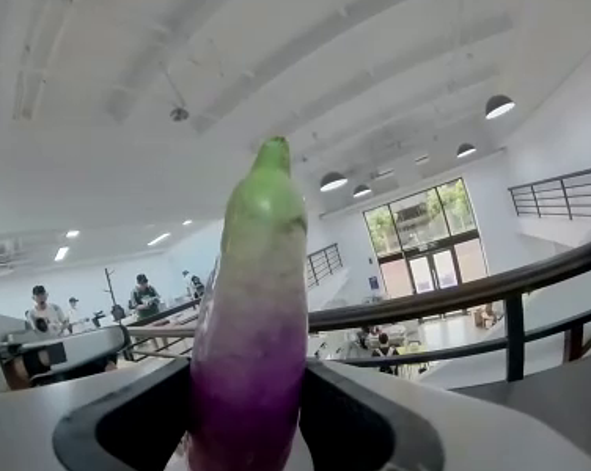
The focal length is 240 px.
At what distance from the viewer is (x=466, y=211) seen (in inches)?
286.21

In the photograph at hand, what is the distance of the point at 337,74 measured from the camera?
369.7 centimetres

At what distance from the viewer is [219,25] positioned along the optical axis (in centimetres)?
208.7

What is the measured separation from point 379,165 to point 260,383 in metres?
7.744

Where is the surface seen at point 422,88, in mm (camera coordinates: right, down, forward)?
(2780, -3078, 4480)

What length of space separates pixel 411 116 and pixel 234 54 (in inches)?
181.87

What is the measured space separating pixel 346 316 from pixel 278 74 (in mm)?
3444

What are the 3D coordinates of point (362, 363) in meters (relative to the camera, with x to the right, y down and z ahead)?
(0.286, 0.513, 0.898)

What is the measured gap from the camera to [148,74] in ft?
7.115

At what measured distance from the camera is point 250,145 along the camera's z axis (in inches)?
198.63

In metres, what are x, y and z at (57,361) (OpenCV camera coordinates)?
(-0.199, 0.110, 0.124)

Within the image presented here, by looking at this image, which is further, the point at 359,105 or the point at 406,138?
the point at 406,138

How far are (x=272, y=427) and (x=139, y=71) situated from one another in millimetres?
3327

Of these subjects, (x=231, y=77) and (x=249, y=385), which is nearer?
(x=249, y=385)

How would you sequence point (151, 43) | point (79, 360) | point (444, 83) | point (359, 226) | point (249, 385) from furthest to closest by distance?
point (359, 226), point (444, 83), point (151, 43), point (79, 360), point (249, 385)

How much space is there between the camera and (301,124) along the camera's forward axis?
179.97 inches

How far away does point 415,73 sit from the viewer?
3.926 meters

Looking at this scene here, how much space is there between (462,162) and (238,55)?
671.6 centimetres

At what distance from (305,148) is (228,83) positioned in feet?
9.351

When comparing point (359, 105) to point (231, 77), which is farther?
point (359, 105)

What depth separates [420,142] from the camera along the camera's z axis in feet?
21.548

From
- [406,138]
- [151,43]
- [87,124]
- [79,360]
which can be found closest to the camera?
[79,360]

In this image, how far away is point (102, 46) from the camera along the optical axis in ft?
4.985
